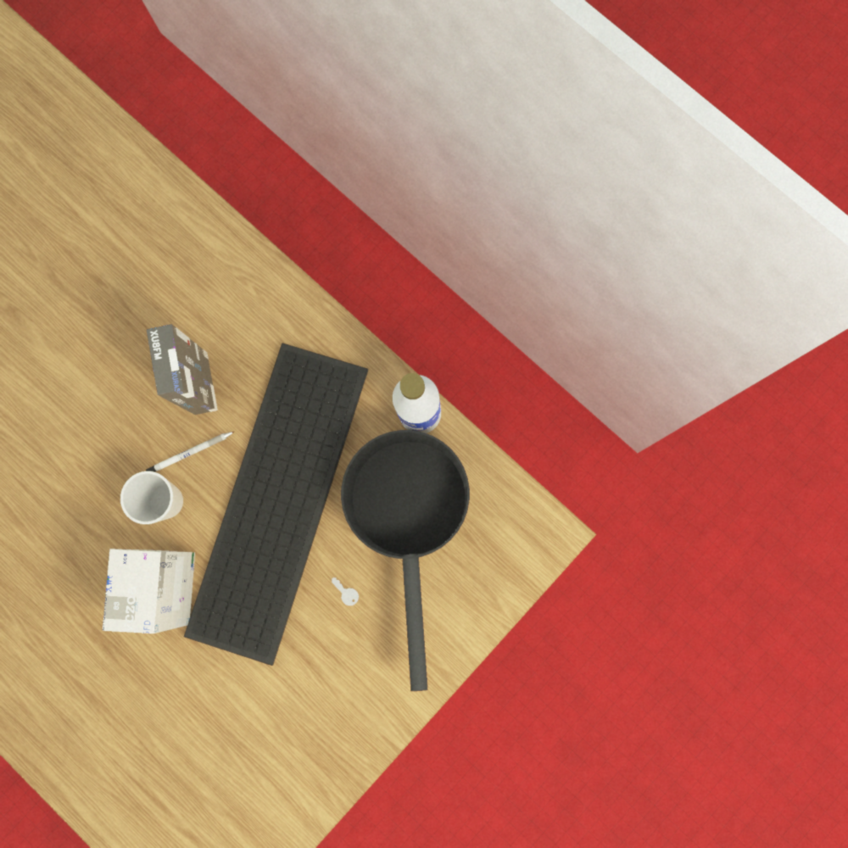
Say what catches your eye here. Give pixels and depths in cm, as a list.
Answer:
- key [346,593]: 138.7 cm
- pot [406,513]: 139.7 cm

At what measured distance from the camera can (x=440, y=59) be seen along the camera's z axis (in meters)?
1.178

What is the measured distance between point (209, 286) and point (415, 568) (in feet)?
1.699

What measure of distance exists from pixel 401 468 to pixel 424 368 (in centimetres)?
77.1

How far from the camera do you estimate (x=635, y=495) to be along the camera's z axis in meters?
2.101

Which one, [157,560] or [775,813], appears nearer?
[157,560]

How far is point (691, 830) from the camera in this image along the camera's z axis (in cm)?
200.8

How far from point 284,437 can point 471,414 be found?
792 mm

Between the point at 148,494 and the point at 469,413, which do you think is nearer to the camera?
the point at 148,494

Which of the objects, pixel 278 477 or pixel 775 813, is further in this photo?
pixel 775 813

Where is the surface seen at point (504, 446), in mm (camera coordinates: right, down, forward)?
(173, 48, 2125)

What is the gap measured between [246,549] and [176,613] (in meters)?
0.129

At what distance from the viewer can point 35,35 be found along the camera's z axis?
1519 millimetres

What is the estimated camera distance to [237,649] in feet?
4.499

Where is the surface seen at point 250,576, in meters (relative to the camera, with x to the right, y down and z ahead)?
(-0.241, 0.211, 1.382)

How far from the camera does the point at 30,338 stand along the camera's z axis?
145.6cm

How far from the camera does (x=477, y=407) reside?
2139mm

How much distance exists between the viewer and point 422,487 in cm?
140.1
